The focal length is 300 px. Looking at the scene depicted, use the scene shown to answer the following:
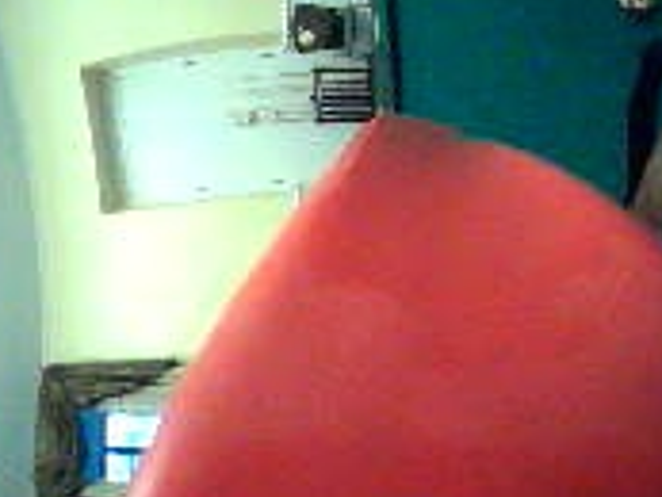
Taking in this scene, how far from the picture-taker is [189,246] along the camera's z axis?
8.455 feet

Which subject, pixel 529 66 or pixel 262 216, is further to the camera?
pixel 262 216

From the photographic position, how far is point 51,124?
2016mm

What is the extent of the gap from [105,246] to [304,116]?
7.721ft

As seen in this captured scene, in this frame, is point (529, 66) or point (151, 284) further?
point (151, 284)

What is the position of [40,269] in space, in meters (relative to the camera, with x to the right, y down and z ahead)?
(-3.089, 0.221, 2.255)

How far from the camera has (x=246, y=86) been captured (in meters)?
2.564

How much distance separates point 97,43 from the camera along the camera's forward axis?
6.023 feet

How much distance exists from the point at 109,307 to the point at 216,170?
1.734m

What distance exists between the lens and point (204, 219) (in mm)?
2615

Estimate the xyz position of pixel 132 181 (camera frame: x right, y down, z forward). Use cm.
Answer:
(-205.8, -71.5, 263.8)

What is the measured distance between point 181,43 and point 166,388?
9.988 feet

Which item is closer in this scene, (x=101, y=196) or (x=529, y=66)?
(x=529, y=66)

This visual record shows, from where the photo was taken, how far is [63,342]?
2.161 metres

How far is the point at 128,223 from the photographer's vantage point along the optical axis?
2467 mm

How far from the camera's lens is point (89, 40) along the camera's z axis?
70.45 inches

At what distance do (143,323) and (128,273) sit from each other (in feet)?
1.666

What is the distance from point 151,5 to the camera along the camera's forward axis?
1810mm

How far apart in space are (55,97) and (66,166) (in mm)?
723

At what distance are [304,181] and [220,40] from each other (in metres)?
1.566

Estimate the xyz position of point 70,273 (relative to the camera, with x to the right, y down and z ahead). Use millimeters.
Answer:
(-2626, 251, 2317)
